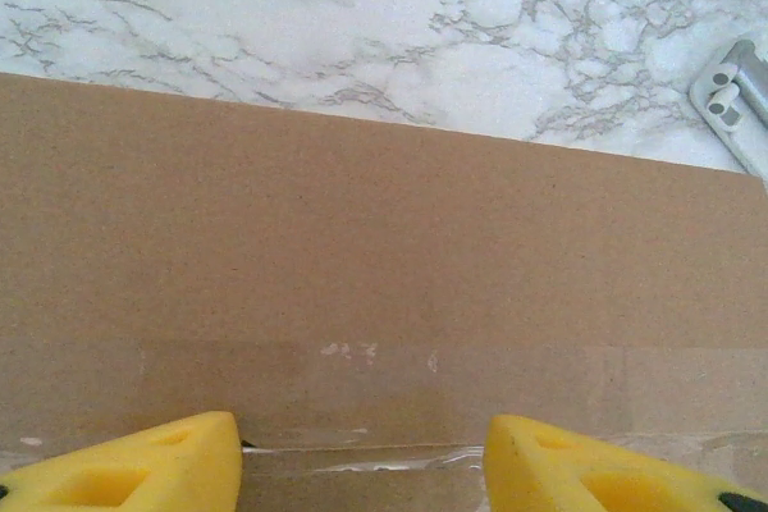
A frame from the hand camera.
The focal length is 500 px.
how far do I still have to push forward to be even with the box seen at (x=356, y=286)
approx. 0.7 in

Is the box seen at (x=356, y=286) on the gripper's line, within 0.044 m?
yes

